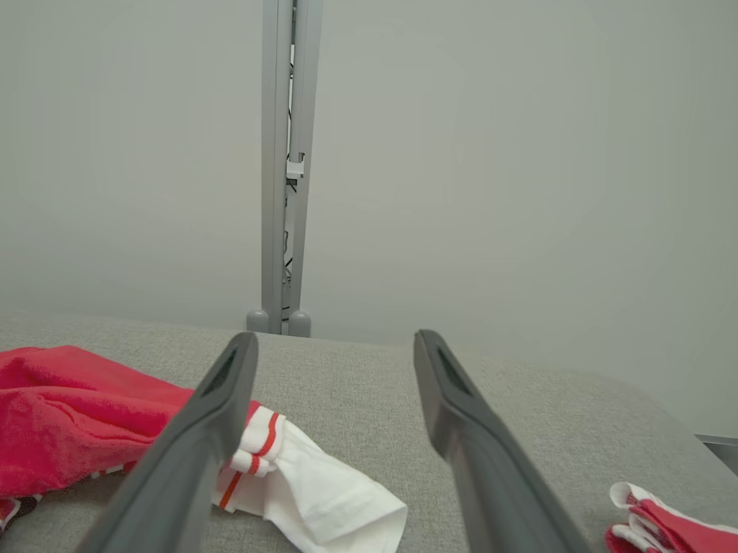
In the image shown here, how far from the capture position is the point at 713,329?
71.8 centimetres

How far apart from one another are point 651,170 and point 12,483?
778 mm

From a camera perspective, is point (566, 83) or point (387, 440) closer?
point (387, 440)

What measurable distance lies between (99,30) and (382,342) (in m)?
0.618

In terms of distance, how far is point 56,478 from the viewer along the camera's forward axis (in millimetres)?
162

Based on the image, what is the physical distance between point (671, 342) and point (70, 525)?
2.891 feet

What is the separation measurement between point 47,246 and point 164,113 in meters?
0.303

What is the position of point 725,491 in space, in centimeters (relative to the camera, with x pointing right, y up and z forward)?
(25.8, -15.5, 28.3)

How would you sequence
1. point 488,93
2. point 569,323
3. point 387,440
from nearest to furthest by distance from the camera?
point 387,440
point 488,93
point 569,323

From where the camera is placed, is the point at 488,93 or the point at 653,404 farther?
the point at 488,93

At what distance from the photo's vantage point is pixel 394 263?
64.9 cm

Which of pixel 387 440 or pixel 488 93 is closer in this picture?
pixel 387 440

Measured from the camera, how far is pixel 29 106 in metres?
0.513

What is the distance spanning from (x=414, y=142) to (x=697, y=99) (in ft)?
1.287

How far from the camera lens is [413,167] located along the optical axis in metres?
0.597

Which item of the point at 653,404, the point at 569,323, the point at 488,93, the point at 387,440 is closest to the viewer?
the point at 387,440

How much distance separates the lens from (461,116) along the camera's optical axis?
22.65 inches

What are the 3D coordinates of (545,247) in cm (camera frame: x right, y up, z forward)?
(27.6, 4.5, 65.1)

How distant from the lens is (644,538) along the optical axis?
19.6 centimetres

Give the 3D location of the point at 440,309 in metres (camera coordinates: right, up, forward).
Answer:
(0.121, -0.057, 0.682)

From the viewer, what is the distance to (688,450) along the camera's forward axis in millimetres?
325

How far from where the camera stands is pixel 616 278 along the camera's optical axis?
26.52 inches

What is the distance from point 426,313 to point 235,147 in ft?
1.327
